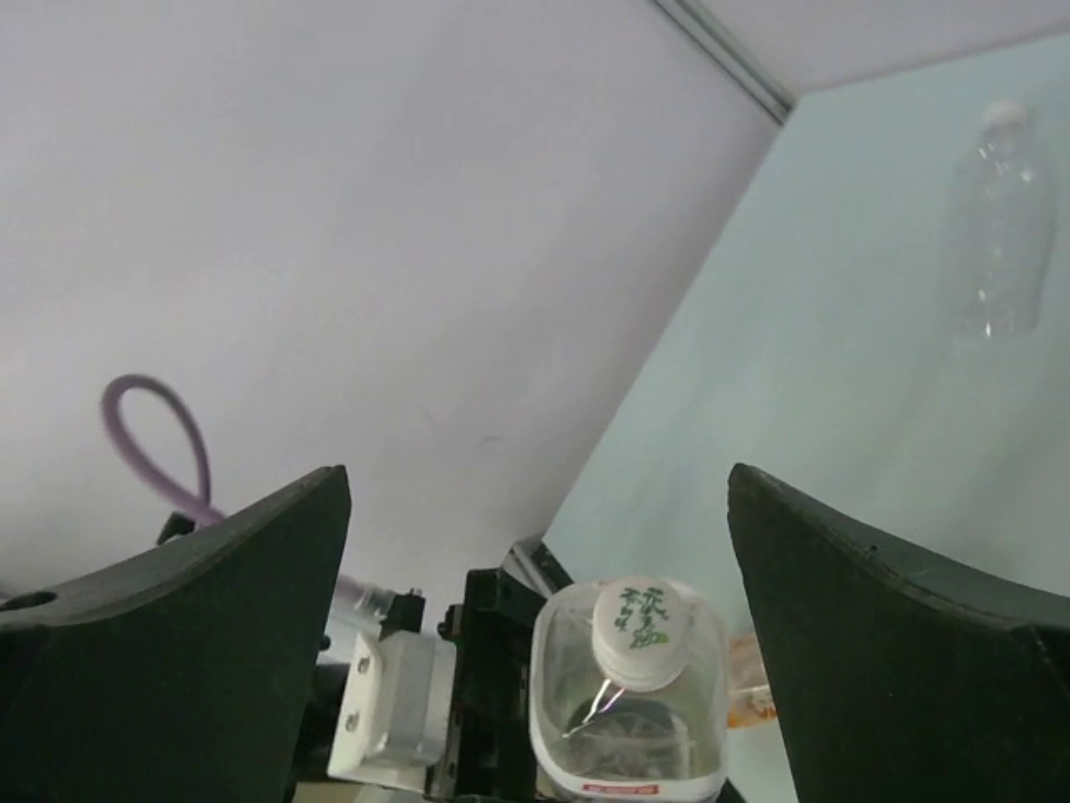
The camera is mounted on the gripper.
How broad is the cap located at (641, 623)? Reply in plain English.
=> A gripper closing on the cap located at (641, 623) needs an opening of about 3.3 cm.
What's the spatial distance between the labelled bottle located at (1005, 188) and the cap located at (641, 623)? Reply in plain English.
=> The distance separating the labelled bottle located at (1005, 188) and the cap located at (641, 623) is roughly 55.7 cm.
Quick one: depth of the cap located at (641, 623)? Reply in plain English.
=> The picture puts the cap located at (641, 623) at a depth of 22.3 cm.
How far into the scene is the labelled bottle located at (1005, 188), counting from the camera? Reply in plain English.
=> The camera depth at the labelled bottle located at (1005, 188) is 55.5 cm.
